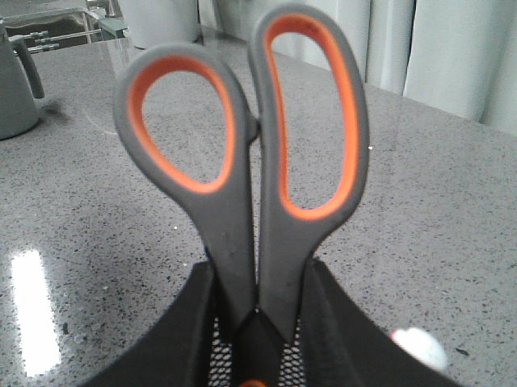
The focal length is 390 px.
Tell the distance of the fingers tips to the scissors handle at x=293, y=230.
About 1.0 inches
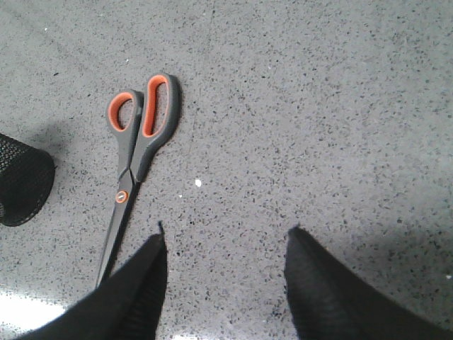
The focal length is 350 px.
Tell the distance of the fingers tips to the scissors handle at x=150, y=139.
About 7.9 inches
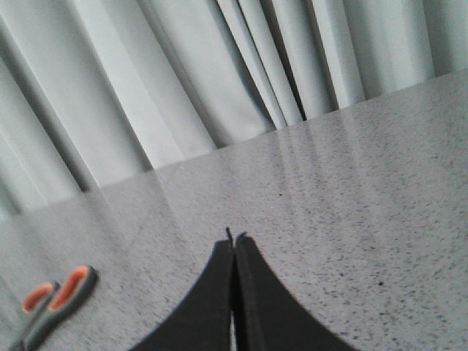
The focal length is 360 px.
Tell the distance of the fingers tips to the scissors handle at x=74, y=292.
About 11.9 inches
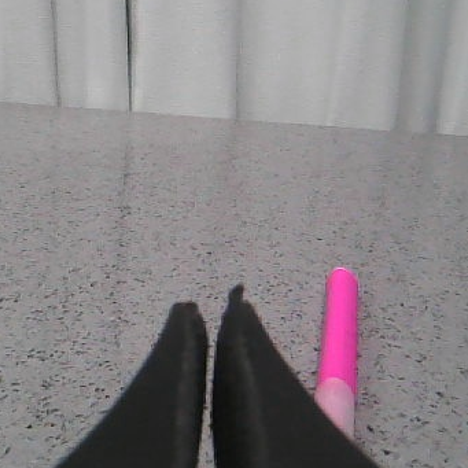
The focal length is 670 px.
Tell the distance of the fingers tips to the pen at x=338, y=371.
About 6.5 inches
